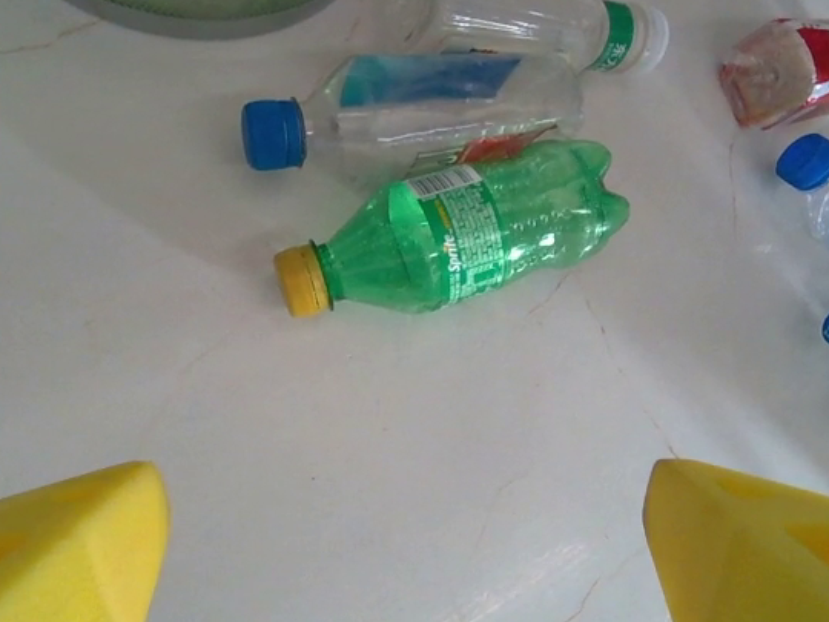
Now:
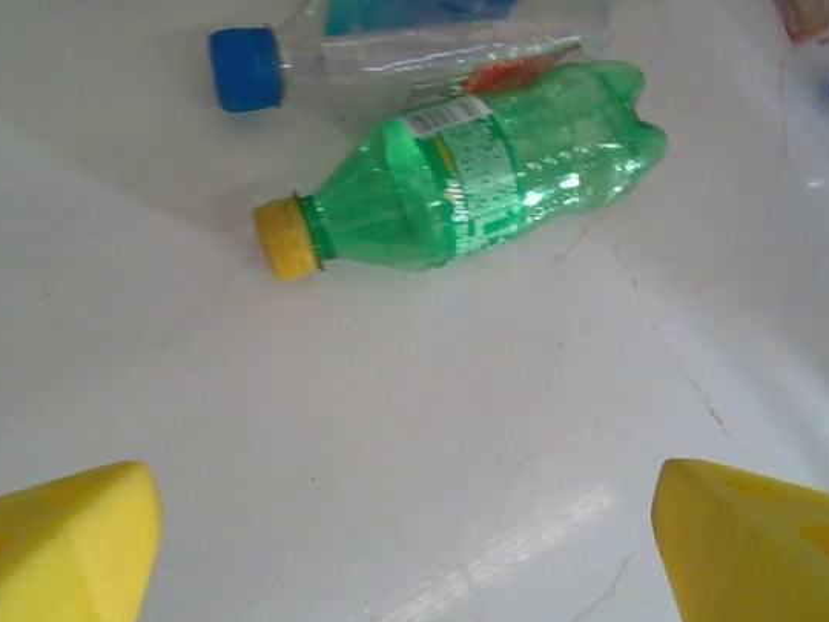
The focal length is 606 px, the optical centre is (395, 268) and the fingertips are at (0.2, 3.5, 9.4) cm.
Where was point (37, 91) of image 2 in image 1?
[88, 145]
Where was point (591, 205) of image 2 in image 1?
[565, 261]
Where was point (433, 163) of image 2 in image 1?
[432, 220]
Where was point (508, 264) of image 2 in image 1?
[493, 310]
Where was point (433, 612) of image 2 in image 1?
out of view
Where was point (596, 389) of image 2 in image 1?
[569, 424]
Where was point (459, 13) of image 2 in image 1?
[455, 94]
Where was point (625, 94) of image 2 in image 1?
[595, 169]
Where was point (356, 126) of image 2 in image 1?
[365, 187]
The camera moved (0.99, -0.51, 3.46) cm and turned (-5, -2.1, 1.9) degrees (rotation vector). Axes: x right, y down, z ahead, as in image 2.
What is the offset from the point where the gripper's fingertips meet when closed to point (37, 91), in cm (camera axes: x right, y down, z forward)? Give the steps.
Match in image 1: (88, 145)
Lens distortion: small
Corrected for the turn = (88, 145) rotated by (5, 2.1, -1.9) degrees = (105, 102)
Disparity in x = 105 − 37 = 68 px
Pixels from centre = 105 − 395 = -290 px
Depth = (focal length × move right − pixels from centre × move ahead) ÷ disparity = (606 × 0.99 − (-290) × 3.46) ÷ 68 = (599.94 − (-1003.4)) ÷ 68 = 1603.34 ÷ 68 = 23.6 cm
Right of the camera ≈ -14.2 cm
Down from the camera ≈ -6.9 cm
Offset = (right, down, depth) − fingertips = (-14.2, -6.9, 23.6) − (0.2, 3.5, 9.4) = (-14.4, -10.4, 14.2) cm
Would the fingertips close on that exact spot? no
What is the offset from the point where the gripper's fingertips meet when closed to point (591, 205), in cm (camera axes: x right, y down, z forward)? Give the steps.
Match in image 1: (565, 261)
Lens distortion: small
Corrected for the turn = (565, 261) rotated by (5, 2.1, -1.9) degrees = (589, 201)
Disparity in y = 201 − 205 = -4 px, too small to triangulate
Depth by eye ≈ 24.0 cm
Right of the camera = (x − centre x) × depth ÷ focal length = (591 − 395) × 24.0 ÷ 606 = 7.8 cm
Down from the camera = (y − centre y) × depth ÷ focal length = (205 − 268) × 24.0 ÷ 606 = -2.5 cm
Offset = (right, down, depth) − fingertips = (7.8, -2.5, 24.0) − (0.2, 3.5, 9.4) = (7.6, -6.0, 14.6) cm
Would the fingertips close on that exact spot? no
